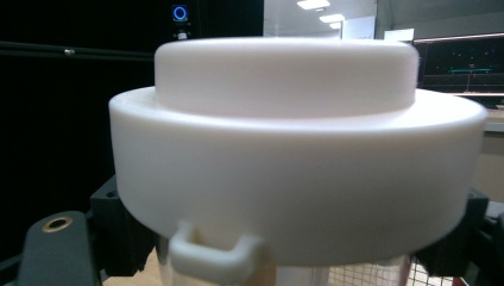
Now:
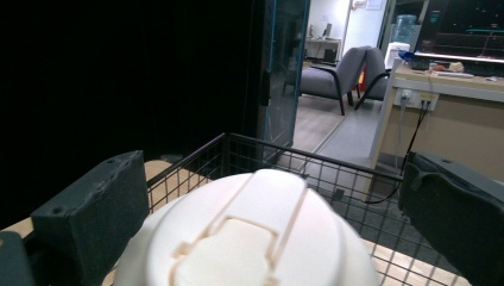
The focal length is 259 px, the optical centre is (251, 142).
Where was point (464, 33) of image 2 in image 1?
[447, 74]
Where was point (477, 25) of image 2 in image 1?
[456, 67]
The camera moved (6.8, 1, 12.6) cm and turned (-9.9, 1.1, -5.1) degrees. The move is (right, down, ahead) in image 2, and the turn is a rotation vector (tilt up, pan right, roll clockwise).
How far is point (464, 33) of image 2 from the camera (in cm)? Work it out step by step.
In image 1: (447, 74)
Lens distortion: small
Without the rotation = (447, 74) rotated by (9.9, -1.1, 5.1) degrees = (458, 44)
Parallax in y = 44 - 33 = 11 px
Pixels from centre = 44 - 142 = -98 px
Depth = (focal length * move down - pixels from centre * move ahead) / parallax = (259 * 1 - (-98) * 12.6) / 11 = (259 - (-1234.8)) / 11 = 1493.8 / 11 = 135.8 cm
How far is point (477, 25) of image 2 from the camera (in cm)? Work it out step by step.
In image 1: (456, 67)
Lens distortion: small
Without the rotation = (456, 67) rotated by (9.9, -1.1, 5.1) degrees = (468, 37)
Parallax in y = 37 - 25 = 12 px
Pixels from centre = 37 - 142 = -105 px
Depth = (focal length * move down - pixels from centre * move ahead) / parallax = (259 * 1 - (-105) * 12.6) / 12 = (259 - (-1323)) / 12 = 1582 / 12 = 131.8 cm
